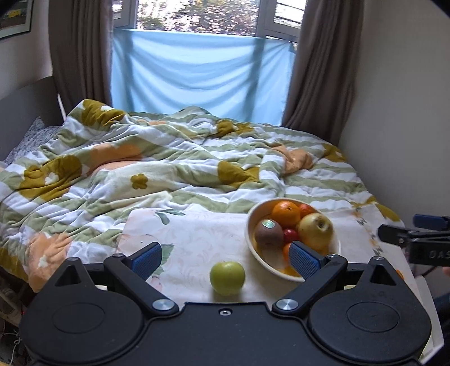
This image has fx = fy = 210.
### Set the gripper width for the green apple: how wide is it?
My estimate is 2.1 inches.

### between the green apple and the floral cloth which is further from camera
That would be the floral cloth.

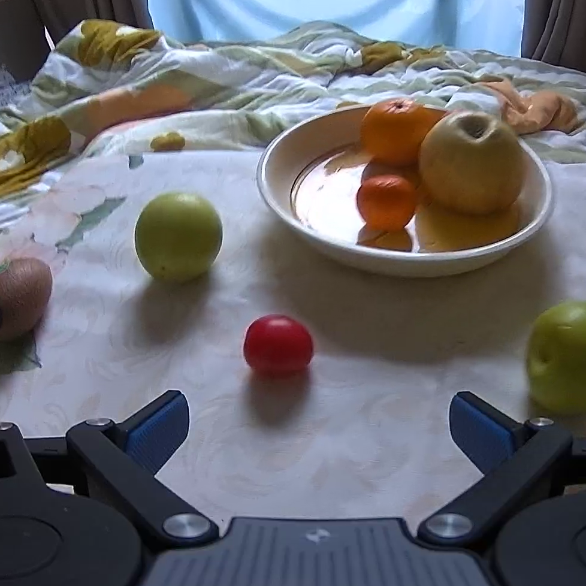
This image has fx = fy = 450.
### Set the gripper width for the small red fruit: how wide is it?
My estimate is 1.3 inches.

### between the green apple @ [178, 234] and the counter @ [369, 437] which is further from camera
That would be the green apple.

